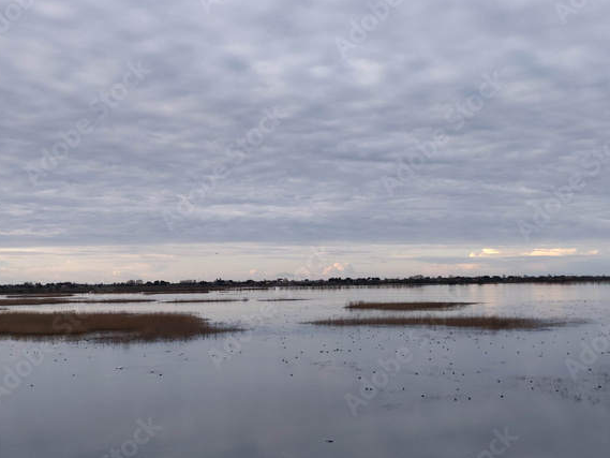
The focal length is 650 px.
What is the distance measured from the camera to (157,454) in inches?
667

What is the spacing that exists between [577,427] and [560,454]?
2.76 metres

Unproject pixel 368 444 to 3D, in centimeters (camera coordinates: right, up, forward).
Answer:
(167, -566, 1714)

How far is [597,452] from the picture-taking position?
1569 centimetres

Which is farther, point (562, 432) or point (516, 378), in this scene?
point (516, 378)

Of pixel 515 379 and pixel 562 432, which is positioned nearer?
pixel 562 432

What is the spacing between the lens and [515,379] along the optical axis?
1005 inches

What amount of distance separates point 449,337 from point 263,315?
1053 inches

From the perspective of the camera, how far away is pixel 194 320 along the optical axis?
57040 millimetres

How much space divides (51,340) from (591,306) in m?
56.2

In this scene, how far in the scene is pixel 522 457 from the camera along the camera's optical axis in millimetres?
15514

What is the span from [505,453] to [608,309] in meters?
55.1

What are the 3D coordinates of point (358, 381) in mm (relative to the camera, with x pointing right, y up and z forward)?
(2174, -6122, 26165)

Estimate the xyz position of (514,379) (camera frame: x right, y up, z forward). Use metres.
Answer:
(8.27, -5.93, 25.54)

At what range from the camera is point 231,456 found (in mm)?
16524

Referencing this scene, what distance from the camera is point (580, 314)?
5779 centimetres

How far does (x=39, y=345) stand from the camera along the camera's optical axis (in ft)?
136

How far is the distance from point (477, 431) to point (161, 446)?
8614mm

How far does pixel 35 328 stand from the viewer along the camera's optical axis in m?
51.4

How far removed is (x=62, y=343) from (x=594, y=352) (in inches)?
1237
